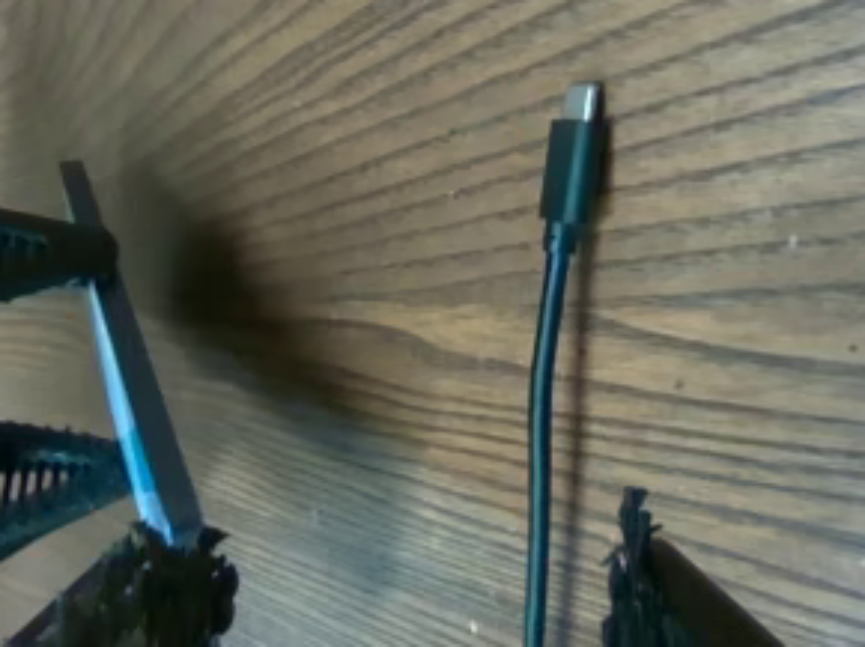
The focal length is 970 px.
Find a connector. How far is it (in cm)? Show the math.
Location: (580, 132)
Endpoints: (565, 223), (584, 84)
Apparent span = √((584 - 565)² + (223 - 84)²) = 140 px
Actual span ≈ 2.7 cm
Depth = focal length · actual span / apparent span = 970 · 2.7 / 140 = 18.7 cm
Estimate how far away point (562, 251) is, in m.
0.189
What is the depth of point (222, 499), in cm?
33.8
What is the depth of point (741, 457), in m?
0.179
